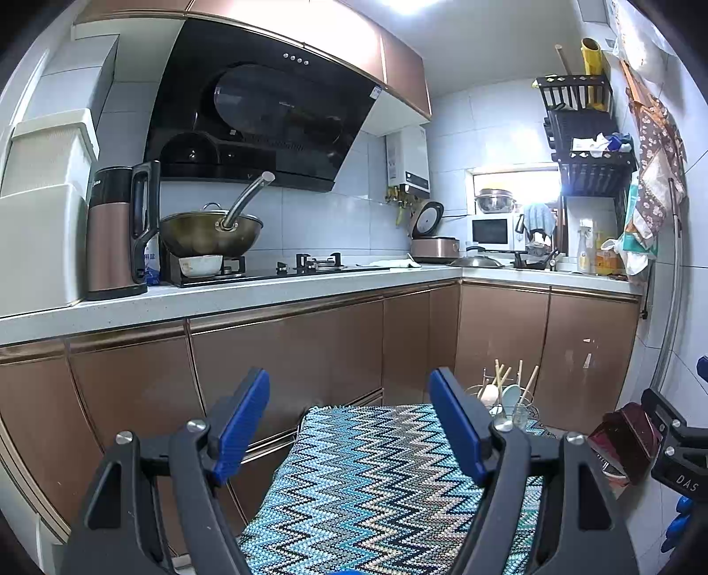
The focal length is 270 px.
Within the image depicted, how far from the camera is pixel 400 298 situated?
2.921 feet

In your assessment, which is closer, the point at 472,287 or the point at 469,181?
the point at 472,287

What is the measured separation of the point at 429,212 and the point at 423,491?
5.392 feet

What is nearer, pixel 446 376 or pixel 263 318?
pixel 446 376

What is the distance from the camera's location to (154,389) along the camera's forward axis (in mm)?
388

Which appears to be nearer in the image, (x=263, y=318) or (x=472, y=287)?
(x=263, y=318)

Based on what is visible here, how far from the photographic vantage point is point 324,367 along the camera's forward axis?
68.7cm

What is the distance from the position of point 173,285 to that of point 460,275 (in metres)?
1.154

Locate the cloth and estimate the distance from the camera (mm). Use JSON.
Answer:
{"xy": [377, 496], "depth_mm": 373}

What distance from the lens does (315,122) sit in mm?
903

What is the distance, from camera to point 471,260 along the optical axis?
125.9 centimetres

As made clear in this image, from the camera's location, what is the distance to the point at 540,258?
1.301 meters

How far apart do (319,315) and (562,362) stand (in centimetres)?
105.1

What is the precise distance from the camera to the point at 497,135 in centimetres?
141.9

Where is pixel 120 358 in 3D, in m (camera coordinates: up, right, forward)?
(-0.106, -0.404, 0.341)

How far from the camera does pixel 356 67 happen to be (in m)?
0.820

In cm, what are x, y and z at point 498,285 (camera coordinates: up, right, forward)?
(5.6, 66.8, 109.6)

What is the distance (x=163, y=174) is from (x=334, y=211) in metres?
0.874
